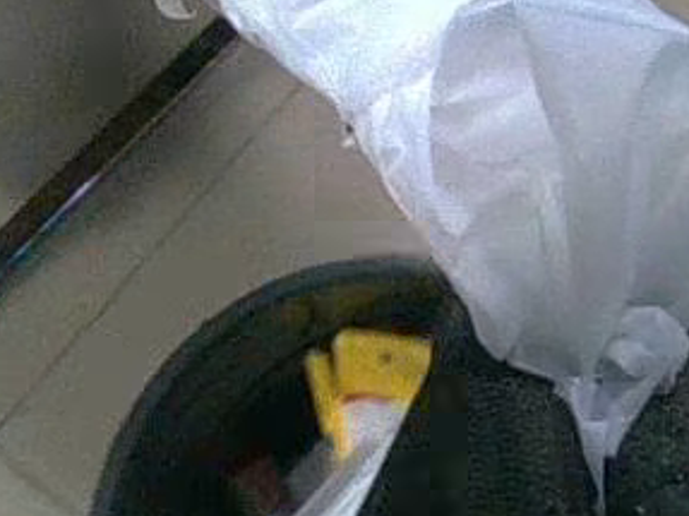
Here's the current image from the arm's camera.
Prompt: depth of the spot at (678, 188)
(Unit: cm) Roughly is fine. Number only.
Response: 7

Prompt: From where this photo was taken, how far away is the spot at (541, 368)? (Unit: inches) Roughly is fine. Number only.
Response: 3

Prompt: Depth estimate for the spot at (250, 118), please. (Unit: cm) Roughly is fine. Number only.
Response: 78

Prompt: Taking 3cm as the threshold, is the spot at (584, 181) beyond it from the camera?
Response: Yes

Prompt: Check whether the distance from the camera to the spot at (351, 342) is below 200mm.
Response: No

